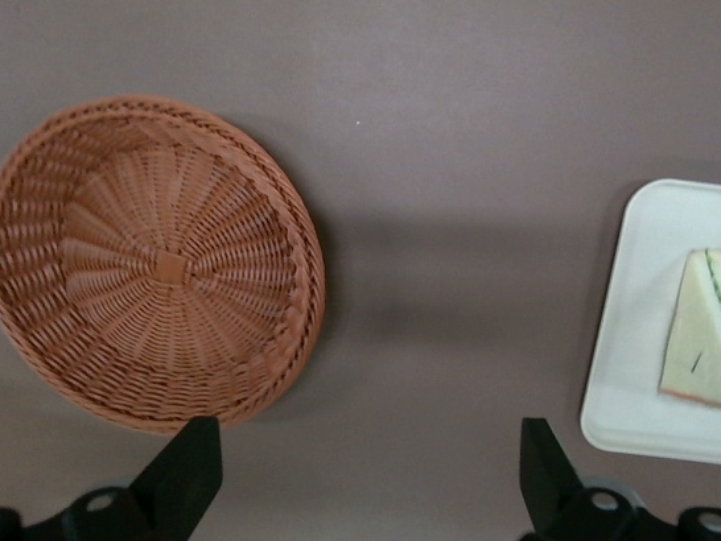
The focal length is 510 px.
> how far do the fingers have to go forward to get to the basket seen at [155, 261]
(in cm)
30.8
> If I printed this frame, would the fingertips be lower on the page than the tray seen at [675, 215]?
yes
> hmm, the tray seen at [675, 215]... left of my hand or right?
right
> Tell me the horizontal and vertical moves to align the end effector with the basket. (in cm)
22.1 left, then 0.1 up
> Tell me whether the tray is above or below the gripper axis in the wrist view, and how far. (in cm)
4.4 up
